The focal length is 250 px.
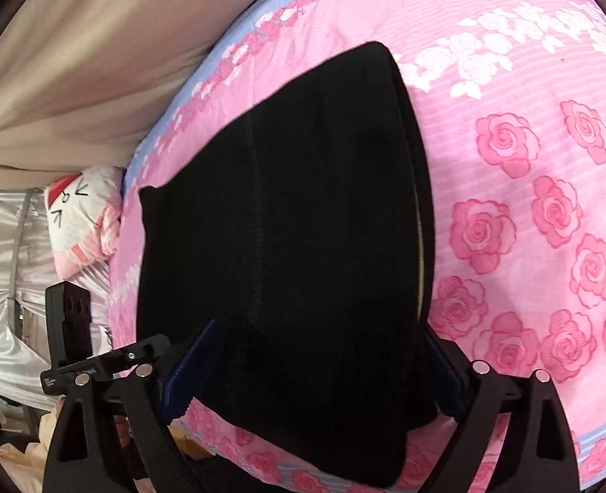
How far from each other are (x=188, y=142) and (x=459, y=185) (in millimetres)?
377

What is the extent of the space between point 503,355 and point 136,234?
2.006 ft

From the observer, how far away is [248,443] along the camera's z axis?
0.16 metres

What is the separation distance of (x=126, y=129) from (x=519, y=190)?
810 mm

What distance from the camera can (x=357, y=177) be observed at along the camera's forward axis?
11.7 centimetres

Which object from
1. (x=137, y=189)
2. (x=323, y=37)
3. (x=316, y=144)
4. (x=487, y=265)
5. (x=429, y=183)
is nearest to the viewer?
(x=487, y=265)

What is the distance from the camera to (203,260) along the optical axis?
0.20 meters

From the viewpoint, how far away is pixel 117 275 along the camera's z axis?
60.6 centimetres

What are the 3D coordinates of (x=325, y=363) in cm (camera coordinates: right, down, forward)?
(1.1, 5.8, 11.5)

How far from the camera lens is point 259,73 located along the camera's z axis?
0.24 meters

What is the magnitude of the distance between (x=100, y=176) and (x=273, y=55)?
0.77 metres

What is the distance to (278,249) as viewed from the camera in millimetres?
148

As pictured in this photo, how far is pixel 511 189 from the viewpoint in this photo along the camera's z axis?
0.275 ft

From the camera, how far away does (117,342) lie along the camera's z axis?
0.57 meters

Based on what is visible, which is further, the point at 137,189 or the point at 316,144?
the point at 137,189

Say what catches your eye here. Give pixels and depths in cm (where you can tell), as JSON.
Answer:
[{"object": "white pillow", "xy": [82, 218]}, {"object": "pink bedsheet", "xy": [514, 153], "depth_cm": 8.3}, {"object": "beige curtain", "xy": [79, 63]}]

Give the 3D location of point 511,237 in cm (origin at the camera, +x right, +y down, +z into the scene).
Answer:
(9.2, -0.4, 8.2)

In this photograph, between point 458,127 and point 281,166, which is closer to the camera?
point 458,127
